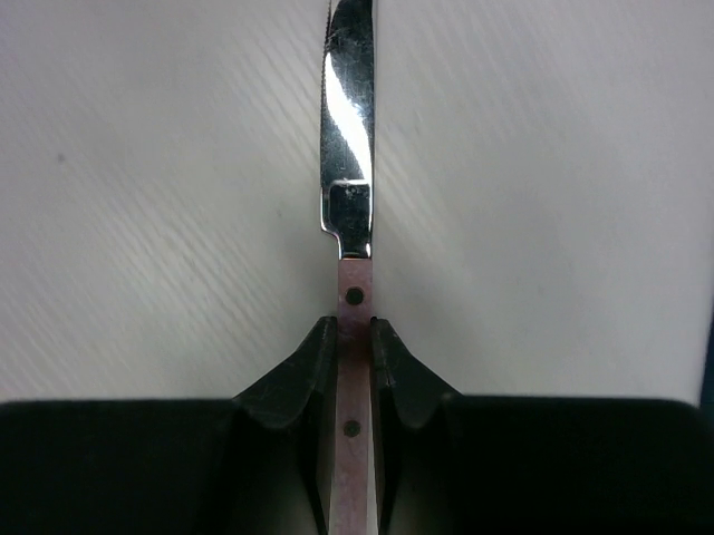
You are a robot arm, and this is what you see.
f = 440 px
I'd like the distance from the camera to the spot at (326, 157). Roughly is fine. about 14 cm
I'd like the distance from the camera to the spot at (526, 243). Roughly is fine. about 15 cm
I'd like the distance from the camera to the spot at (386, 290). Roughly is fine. about 15 cm
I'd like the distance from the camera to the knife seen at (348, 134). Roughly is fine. about 14 cm
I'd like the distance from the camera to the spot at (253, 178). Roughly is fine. about 14 cm
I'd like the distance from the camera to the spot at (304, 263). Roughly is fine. about 15 cm
